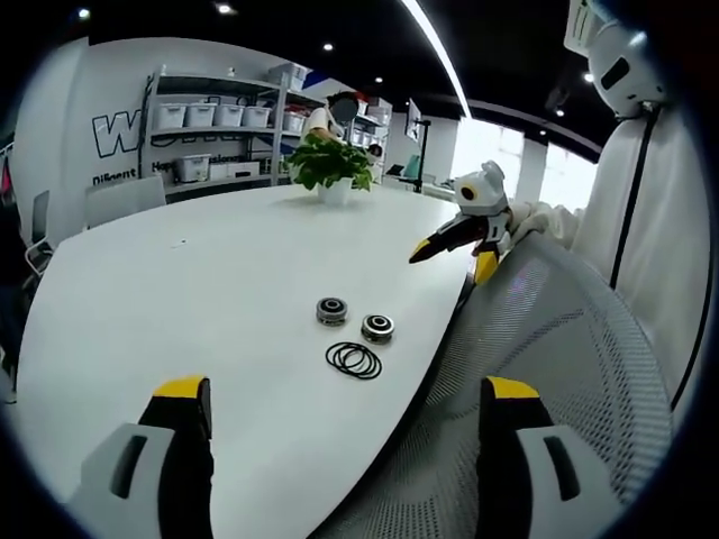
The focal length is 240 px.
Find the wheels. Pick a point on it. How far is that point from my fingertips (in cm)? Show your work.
Where the fingertips would meet: at (360, 384), depth ≈ 11.6 cm
Wheels: at (331, 311), depth ≈ 30.8 cm
Forward = object depth - fingertip depth = 30.8 - 11.6 = 19.2 cm
Right of the fingertips ≈ -3.2 cm
Down from the fingertips ≈ -0.9 cm
Distance = √(forward² + right² + down²) = √(19.2² + (-3.2)² + (-0.9)²) = 19.5 cm
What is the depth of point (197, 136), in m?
1.870
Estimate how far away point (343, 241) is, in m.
0.597
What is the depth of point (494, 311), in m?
0.287
